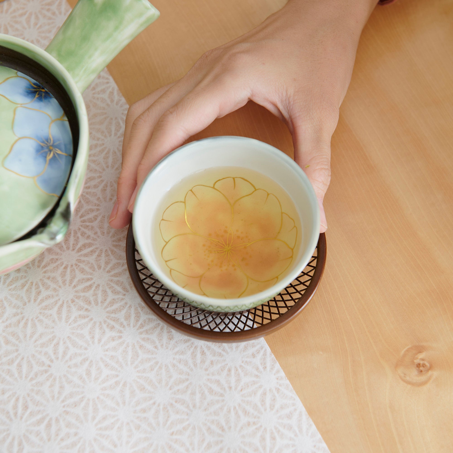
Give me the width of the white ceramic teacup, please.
9.0 cm
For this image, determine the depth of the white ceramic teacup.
26.4 cm
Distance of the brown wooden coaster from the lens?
27.4 cm
